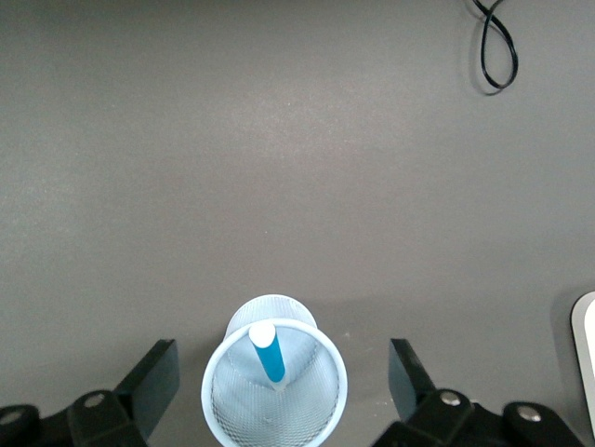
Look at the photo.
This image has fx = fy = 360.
pixel x=453, y=323 camera depth = 13.3 inches
the pale blue cup observed depth = 9.8 inches
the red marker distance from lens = Not in this picture
Euclidean pixel x=547, y=192–the blue marker at x=271, y=352 = 12.4 inches
